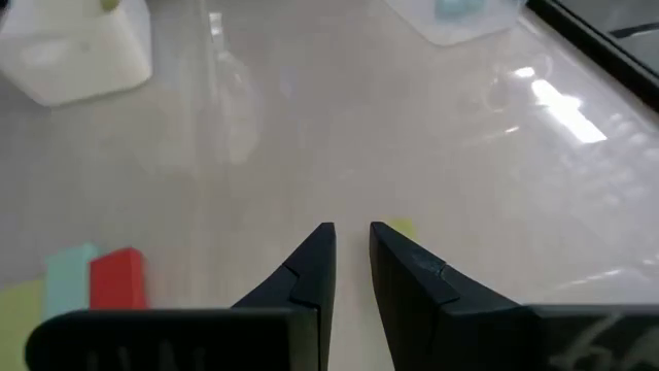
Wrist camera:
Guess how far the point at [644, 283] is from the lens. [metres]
Approximately 0.226 m
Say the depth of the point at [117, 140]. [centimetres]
Approximately 32.2 cm
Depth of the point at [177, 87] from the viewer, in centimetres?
Approximately 36.4 cm
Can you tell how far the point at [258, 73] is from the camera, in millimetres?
Approximately 371 mm
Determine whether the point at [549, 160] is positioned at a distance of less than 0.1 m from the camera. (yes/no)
No
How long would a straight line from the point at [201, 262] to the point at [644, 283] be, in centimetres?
Approximately 31.1 cm
